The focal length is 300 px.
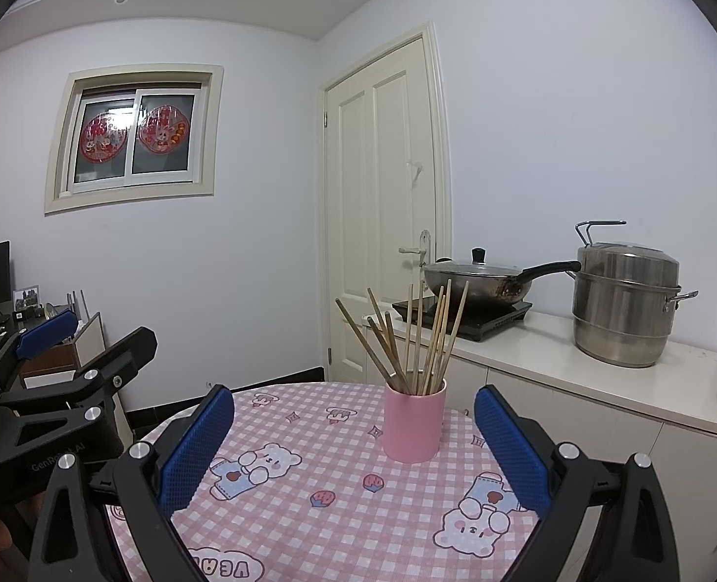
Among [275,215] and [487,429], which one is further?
[275,215]

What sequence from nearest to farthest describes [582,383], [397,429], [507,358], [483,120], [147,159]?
[397,429] → [582,383] → [507,358] → [483,120] → [147,159]

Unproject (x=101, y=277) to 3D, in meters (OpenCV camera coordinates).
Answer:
(-1.355, -0.091, 1.177)

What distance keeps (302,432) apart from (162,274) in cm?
140.8

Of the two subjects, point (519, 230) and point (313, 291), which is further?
point (313, 291)

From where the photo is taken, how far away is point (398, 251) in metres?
1.357

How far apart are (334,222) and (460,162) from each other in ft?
2.968

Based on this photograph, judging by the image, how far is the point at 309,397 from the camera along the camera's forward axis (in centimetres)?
54.0

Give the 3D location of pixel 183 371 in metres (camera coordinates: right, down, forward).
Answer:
(-1.012, 0.460, 1.503)

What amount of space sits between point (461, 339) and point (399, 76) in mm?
1304

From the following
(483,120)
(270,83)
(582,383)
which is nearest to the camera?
(582,383)

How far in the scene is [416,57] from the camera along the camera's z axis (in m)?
1.113

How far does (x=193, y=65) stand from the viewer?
124.6 centimetres

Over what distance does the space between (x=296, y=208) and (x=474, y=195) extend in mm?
1142

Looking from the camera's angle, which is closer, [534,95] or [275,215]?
[534,95]

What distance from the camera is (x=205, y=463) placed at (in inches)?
3.06

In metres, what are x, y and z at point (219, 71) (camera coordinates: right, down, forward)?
(-0.842, -1.368, 1.356)

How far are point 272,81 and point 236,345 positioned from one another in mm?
1721

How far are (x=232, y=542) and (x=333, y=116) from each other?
199.2 centimetres

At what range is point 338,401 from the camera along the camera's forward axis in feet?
1.726

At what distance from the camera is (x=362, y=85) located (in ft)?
4.703

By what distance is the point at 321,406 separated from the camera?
51.1cm

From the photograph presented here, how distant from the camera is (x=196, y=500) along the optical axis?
10.22 inches
